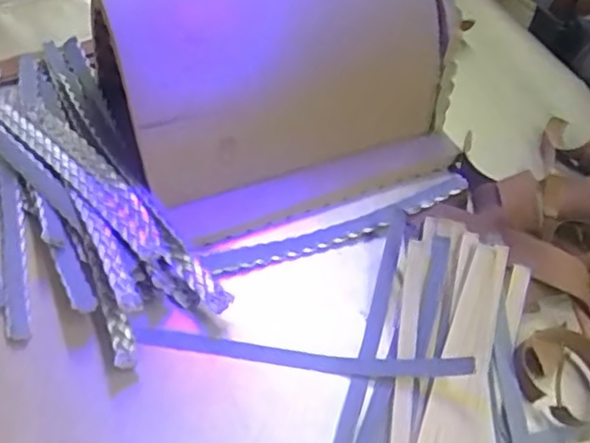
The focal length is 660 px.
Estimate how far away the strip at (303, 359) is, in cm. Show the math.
Endpoints: (139, 342), (470, 374)
Actual span ≈ 16.6 cm
Span in pixels = √((470 - 139)² + (374 - 342)²) = 333 px
Distance from the camera = focal length × actual span / span in pixels = 660 × 16.6 / 333 = 32.9 cm
